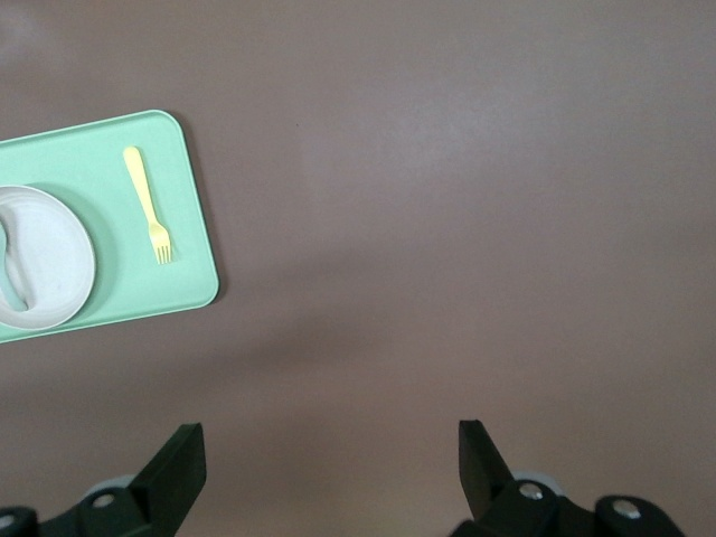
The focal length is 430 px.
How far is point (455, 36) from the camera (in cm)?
53.1
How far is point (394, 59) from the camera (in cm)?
53.9
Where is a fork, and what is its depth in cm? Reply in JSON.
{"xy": [148, 204], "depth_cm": 57.6}
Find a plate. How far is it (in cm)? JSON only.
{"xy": [49, 253], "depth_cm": 59.1}
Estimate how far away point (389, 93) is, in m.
0.55
